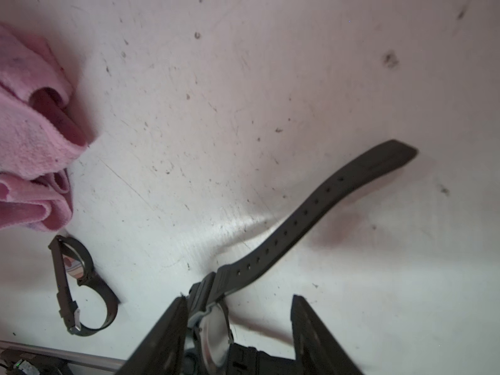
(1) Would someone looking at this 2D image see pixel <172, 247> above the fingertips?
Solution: yes
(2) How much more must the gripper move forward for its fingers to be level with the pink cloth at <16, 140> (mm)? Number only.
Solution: 72
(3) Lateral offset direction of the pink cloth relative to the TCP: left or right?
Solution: left
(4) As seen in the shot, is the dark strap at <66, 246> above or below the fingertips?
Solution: above
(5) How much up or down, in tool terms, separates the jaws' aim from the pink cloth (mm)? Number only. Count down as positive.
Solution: -53
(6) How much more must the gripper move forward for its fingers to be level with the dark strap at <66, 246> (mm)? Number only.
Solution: 88
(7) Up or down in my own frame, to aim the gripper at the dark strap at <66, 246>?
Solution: down
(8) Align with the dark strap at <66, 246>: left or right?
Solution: left
